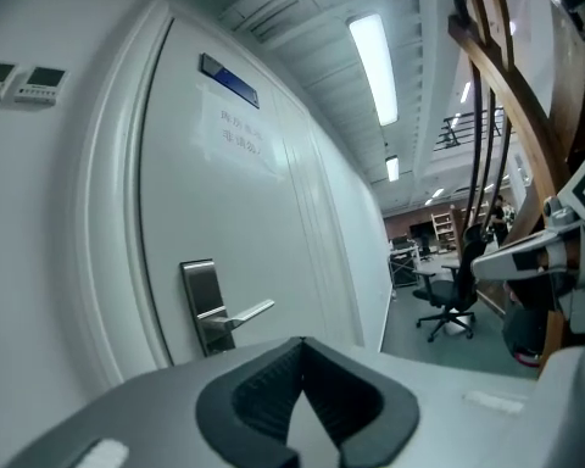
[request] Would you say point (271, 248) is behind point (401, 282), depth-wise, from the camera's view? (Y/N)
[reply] N
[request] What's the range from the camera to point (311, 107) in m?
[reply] about 1.39 metres
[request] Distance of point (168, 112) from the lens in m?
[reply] about 0.34 metres
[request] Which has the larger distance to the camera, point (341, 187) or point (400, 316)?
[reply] point (400, 316)
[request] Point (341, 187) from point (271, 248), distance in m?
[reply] about 1.08 metres
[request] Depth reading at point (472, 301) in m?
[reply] about 1.13 metres
